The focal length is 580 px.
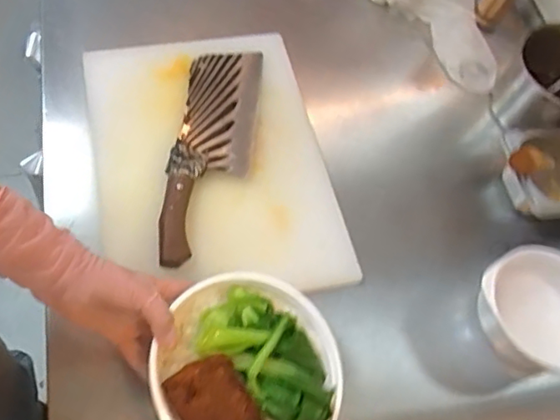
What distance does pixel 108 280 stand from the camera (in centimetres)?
46.4

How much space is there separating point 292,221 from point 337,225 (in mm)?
52

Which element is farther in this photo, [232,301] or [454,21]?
[454,21]

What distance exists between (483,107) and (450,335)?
1.026 feet

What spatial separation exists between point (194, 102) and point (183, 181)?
119mm

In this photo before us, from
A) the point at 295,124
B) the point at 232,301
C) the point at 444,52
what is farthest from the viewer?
the point at 444,52

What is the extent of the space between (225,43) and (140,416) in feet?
1.494

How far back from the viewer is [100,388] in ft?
1.920

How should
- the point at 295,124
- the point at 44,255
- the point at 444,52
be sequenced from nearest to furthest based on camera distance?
the point at 44,255 < the point at 295,124 < the point at 444,52

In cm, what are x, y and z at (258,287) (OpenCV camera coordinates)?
(-2.2, 7.0, 53.5)

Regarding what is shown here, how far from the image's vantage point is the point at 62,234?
0.468 m

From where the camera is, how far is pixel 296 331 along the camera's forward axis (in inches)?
20.43

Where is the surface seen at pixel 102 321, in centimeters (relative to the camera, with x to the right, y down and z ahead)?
(-15.0, 9.3, 48.1)

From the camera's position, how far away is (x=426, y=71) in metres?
0.856

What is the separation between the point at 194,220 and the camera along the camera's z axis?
2.111ft

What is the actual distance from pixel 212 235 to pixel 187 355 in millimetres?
174

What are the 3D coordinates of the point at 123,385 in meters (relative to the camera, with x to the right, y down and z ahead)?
(-0.159, 0.176, 0.585)

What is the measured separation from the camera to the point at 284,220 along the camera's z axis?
2.145 feet

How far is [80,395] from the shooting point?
589mm

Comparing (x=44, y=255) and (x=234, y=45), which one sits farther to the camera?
(x=234, y=45)

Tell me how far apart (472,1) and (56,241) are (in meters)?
0.700

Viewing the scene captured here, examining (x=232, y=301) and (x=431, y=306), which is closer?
(x=232, y=301)

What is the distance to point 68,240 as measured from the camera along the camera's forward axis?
0.469 metres
